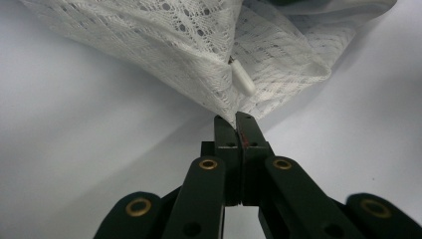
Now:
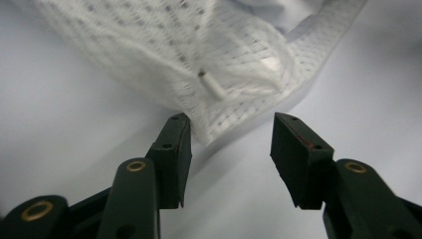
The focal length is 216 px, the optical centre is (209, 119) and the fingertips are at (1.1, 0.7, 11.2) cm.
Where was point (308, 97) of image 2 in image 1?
[317, 98]
